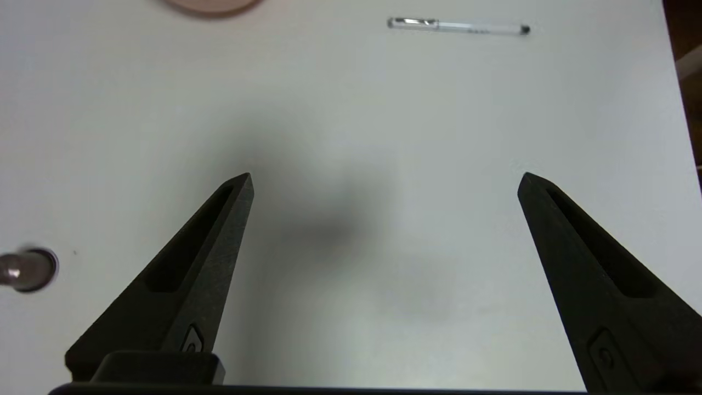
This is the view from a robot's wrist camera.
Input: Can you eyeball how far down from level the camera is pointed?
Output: 74 deg
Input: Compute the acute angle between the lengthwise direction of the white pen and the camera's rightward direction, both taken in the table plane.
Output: 2 deg
